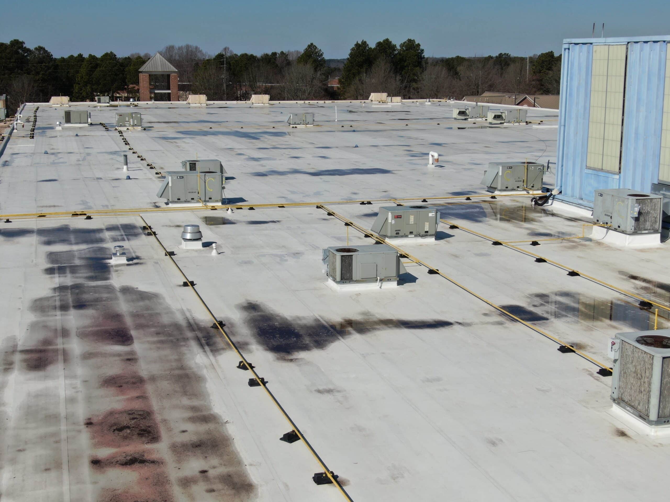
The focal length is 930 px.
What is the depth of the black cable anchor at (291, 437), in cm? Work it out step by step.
Endpoints: (280, 440), (296, 433)
Actual size ≈ 31.1 cm
Size in the image = √((296 - 280)² + (440 - 433)²) = 17 px
Distance = focal length × actual size / size in the image = 930 × 31.1 / 17 = 1701.4 cm
